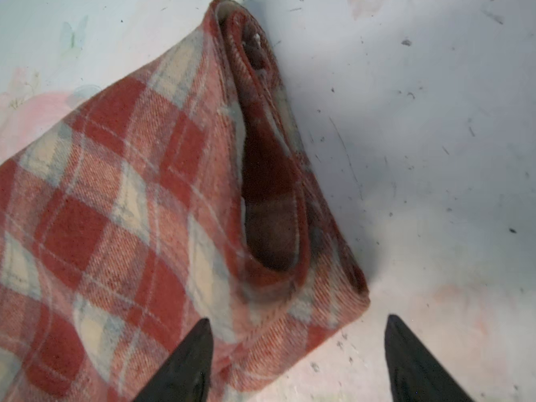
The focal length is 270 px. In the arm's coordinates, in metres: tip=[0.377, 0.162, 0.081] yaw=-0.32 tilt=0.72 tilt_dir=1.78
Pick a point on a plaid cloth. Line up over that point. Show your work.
Plaid cloth: pixel (55, 322)
Going straight down, the gripper lands at: (325, 297)
Gap right in the image ~ -0.205 m
Gap up in the image ~ -0.035 m
Image right, in the arm's axes = (cos(yaw), sin(yaw)) = (cos(-0.32), sin(-0.32)) = (0.949, -0.315)
Image up, in the arm's axes = (-sin(yaw), cos(yaw)) = (0.315, 0.949)
Move = gap right * image right + gap up * image up = -0.205 * (0.949, -0.315) + (-0.035) * (0.315, 0.949) = (-0.206, 0.031) m
Goal = tip + move = (0.377, 0.162) + (-0.206, 0.031) = (0.171, 0.193) m
Distance to move = sqrt((-0.206)**2 + 0.031**2) = 0.208 m
Lined up before moving (within 0.02 m)? 0.208 >= 0.02, so no
